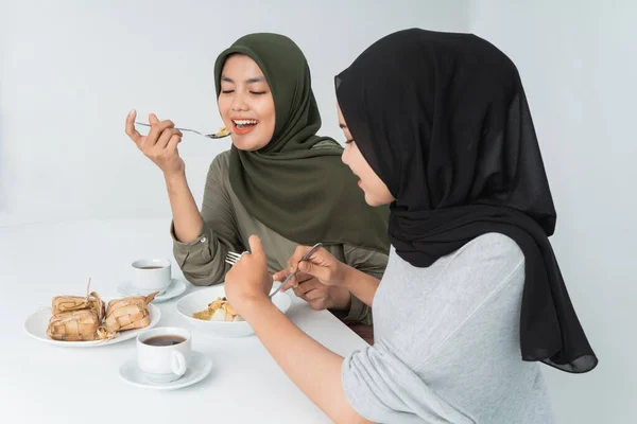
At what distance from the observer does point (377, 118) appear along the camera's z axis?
95 cm

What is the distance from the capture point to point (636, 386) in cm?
243

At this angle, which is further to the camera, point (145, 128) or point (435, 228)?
point (145, 128)

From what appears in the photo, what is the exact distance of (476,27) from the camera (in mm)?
4160

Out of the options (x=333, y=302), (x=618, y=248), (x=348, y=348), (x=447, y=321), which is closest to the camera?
(x=447, y=321)

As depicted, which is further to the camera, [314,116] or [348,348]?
[314,116]

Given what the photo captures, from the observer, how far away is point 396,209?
1062mm

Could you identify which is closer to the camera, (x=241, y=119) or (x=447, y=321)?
(x=447, y=321)

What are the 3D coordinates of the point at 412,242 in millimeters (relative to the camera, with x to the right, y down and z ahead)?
(143, 46, 1009)

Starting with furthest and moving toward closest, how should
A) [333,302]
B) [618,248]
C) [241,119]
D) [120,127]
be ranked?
1. [120,127]
2. [618,248]
3. [241,119]
4. [333,302]

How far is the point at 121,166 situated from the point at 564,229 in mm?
2274

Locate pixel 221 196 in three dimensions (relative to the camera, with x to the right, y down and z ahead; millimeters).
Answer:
(-257, -41, 1754)

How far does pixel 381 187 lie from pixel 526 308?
11.5 inches

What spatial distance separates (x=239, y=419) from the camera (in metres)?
0.86

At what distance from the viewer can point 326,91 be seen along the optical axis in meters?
3.87

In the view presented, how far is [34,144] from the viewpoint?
3.36m

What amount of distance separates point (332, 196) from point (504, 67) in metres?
0.76

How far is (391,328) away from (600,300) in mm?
2010

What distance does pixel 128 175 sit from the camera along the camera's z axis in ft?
11.6

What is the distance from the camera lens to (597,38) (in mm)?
2922

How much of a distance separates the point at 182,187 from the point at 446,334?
0.83 m

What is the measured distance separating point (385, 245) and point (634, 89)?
1.58 m

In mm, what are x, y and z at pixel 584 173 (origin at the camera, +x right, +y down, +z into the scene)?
(1202, -175, 2992)
